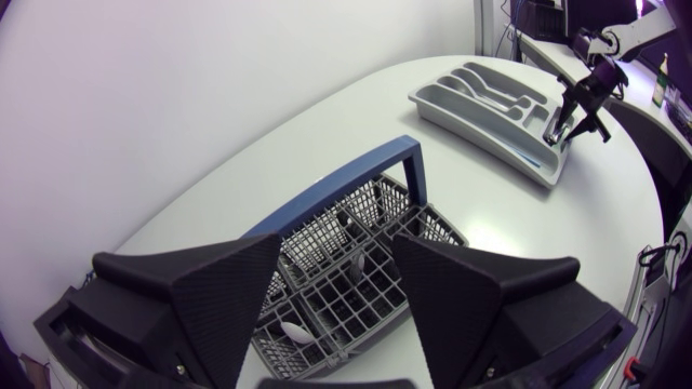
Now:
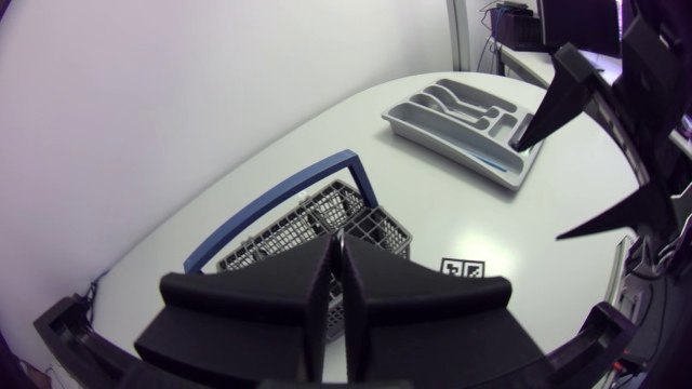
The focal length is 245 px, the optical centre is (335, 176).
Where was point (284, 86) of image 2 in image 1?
[299, 61]
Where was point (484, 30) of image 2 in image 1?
[504, 17]
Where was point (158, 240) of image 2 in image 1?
[157, 229]
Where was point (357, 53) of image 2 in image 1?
[377, 29]
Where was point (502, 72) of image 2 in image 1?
[520, 60]
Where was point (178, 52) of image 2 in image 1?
[182, 21]
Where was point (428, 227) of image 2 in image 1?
[465, 224]
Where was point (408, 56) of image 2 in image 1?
[428, 37]
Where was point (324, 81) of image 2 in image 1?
[342, 57]
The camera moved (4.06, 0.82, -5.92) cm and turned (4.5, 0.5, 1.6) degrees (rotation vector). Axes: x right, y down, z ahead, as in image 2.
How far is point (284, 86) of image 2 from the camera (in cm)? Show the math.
Same point in image 1: (299, 61)
Lens distortion: too large to triangulate
Depth ≈ 68.7 cm
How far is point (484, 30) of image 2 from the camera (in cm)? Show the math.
Same point in image 1: (504, 17)
Lens distortion: too large to triangulate
Depth ≈ 105.9 cm
